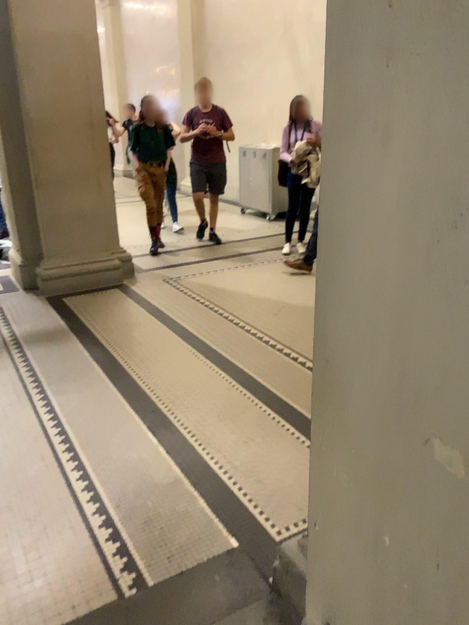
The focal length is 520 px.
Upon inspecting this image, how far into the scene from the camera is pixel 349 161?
35.6 inches

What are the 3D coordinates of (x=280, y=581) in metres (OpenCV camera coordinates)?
(0.14, 0.85, 1.65)

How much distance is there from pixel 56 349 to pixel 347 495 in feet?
9.29

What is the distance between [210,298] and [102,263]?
113 cm

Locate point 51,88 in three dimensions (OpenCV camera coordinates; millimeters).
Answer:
(-1477, -1788, 4195)

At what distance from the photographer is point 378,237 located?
876mm

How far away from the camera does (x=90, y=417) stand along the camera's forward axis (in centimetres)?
270

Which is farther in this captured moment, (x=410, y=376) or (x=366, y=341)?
(x=366, y=341)

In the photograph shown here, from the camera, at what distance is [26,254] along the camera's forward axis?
15.3 feet

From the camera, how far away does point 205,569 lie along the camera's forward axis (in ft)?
5.84

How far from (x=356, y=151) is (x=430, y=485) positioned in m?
0.58

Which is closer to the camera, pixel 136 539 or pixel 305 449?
pixel 136 539

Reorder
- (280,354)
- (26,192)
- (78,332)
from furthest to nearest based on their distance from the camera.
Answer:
(26,192) → (78,332) → (280,354)

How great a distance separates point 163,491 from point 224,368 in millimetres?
1130

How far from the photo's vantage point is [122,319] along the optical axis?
4.02m

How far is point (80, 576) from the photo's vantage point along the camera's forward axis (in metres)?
1.76

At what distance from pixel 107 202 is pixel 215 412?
2.74 meters

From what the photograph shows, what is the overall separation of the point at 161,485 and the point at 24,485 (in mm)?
581

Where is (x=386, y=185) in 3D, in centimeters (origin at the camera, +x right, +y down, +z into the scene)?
(24, -20, 84)

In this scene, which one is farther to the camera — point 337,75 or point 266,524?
point 266,524

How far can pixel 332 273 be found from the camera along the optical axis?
996mm

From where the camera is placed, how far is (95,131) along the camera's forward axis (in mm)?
4496

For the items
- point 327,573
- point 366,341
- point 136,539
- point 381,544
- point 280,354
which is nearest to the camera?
point 366,341
